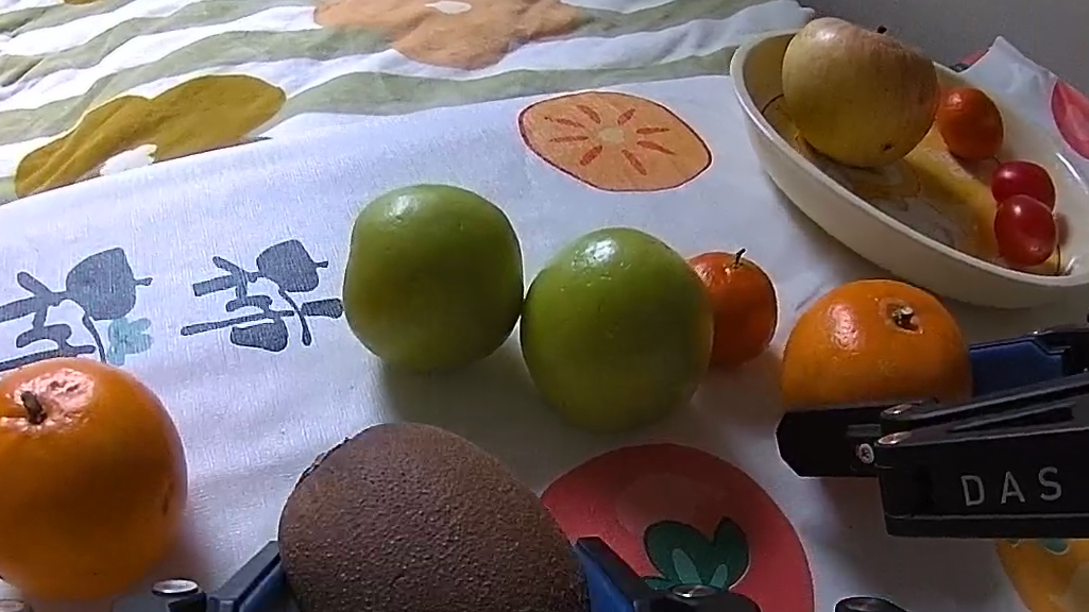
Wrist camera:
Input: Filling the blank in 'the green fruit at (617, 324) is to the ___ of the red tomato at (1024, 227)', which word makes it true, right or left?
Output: Left
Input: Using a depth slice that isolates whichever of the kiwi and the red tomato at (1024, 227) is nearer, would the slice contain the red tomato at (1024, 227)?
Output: No
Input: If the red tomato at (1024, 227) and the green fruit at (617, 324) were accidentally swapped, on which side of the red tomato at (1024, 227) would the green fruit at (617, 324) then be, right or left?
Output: Right
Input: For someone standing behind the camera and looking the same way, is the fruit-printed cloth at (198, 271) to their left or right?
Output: Left
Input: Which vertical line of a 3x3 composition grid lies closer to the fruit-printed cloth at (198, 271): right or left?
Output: Left
